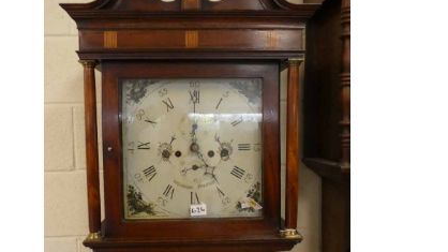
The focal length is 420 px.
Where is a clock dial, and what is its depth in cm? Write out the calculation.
Position in the image: (192, 147)
Endpoints: (123, 174), (262, 118)
Size in the image = √((262 − 123)² + (174 − 118)²) = 150 px
Real size ≈ 35.1 cm
Depth = focal length × real size / size in the image = 420 × 35.1 / 150 = 98.3 cm
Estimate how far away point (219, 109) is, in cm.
98.7
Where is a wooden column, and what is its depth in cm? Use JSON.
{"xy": [344, 78], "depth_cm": 93.6}
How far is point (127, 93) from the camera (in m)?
0.97
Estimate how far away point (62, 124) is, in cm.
120.2
